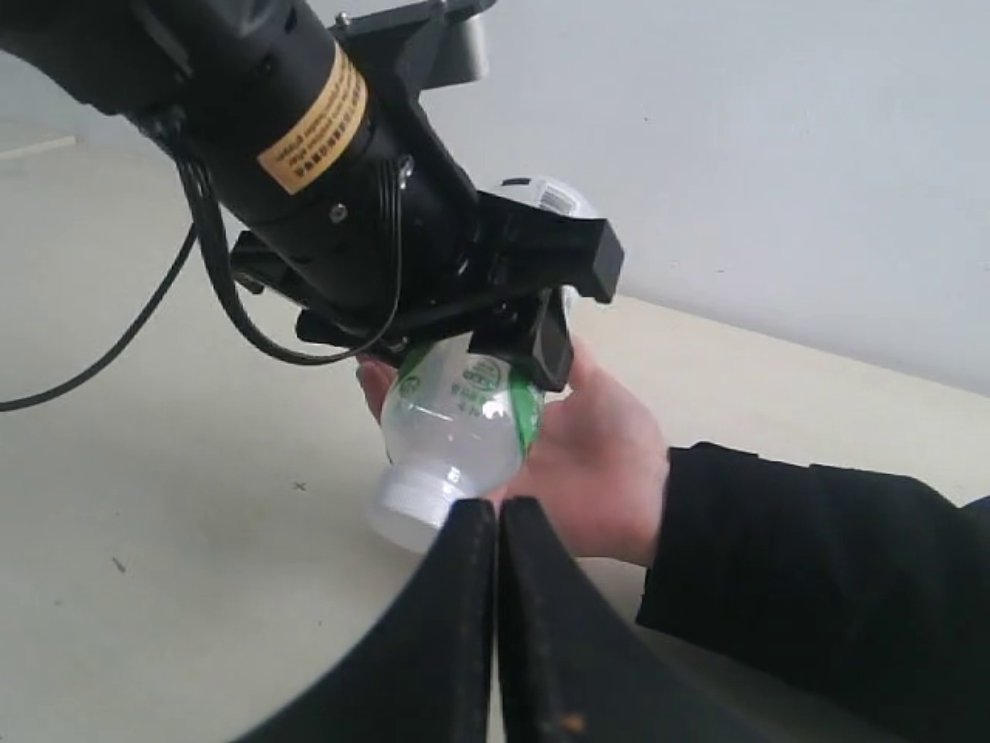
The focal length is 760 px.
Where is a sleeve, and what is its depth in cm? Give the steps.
Location: (840, 581)
Endpoints: (810, 690), (853, 472)
Size in pixels = √((853 − 810)² + (690 − 472)²) = 222 px
Actual size ≈ 9.5 cm
Distance from the camera = focal length × actual size ÷ size in pixels = 760 × 9.5 ÷ 222 = 32.5 cm
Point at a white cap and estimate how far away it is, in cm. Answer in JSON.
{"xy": [413, 502], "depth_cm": 25.5}
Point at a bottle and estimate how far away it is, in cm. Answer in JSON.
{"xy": [461, 414], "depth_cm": 26.9}
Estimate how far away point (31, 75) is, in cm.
98.8
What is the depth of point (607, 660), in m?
0.074
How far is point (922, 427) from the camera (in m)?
0.583
